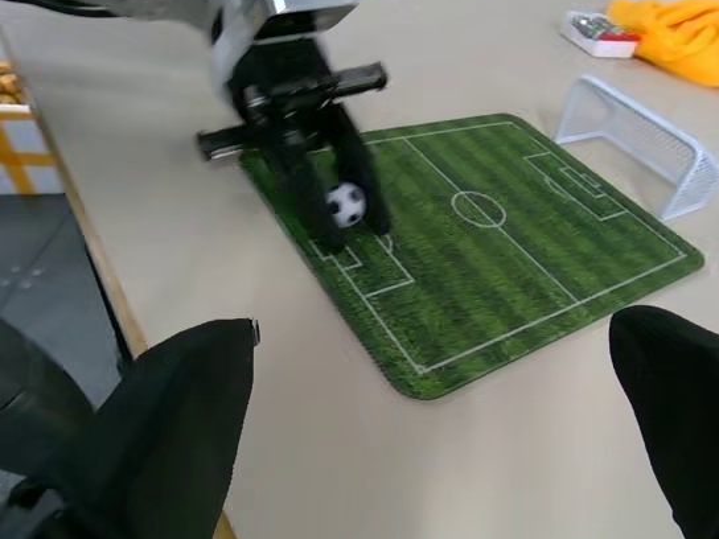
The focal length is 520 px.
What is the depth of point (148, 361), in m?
0.073
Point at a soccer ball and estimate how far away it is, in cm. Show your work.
Pixel: (348, 205)
Endpoints: (338, 186), (357, 223)
Size in the image = √((357 − 338)² + (223 − 186)²) = 42 px
Real size ≈ 2.1 cm
Depth = focal length × real size ÷ size in the image = 520 × 2.1 ÷ 42 = 26.0 cm
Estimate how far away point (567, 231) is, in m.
0.321
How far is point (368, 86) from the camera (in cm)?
27.8
